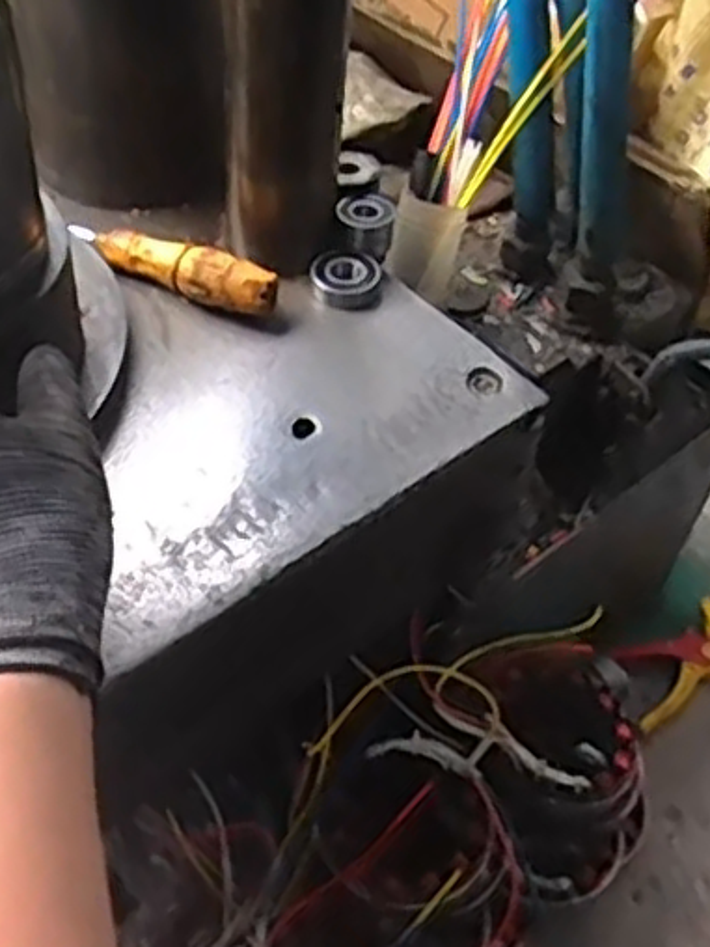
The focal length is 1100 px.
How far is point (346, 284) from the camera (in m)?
0.624
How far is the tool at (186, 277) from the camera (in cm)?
62.3
